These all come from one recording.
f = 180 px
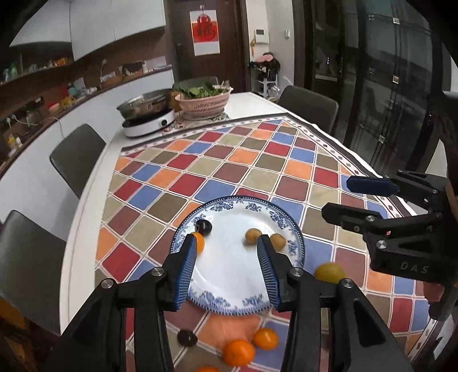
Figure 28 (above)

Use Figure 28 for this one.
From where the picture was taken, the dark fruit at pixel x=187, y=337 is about 16 centimetres away.
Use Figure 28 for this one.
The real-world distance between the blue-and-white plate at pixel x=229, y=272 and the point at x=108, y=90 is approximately 194 centimetres.
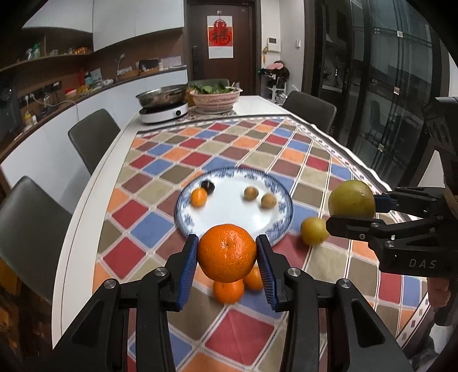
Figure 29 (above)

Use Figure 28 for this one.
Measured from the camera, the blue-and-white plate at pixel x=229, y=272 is 25 centimetres away.
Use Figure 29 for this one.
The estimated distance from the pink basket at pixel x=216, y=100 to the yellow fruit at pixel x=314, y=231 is 68 centimetres.
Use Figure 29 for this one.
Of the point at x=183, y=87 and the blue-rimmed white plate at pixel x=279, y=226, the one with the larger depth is the point at x=183, y=87.
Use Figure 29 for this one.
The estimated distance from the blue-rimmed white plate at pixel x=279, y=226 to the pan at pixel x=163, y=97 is 70 centimetres.
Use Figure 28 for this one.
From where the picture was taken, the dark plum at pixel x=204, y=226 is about 29 centimetres away.
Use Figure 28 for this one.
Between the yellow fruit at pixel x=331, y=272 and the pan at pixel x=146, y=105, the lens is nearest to the yellow fruit.
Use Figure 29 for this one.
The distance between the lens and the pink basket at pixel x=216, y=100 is 70 centimetres.
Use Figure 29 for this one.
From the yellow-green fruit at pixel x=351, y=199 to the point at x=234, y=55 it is 252 centimetres.
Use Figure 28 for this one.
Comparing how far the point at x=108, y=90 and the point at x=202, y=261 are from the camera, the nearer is the point at x=202, y=261.
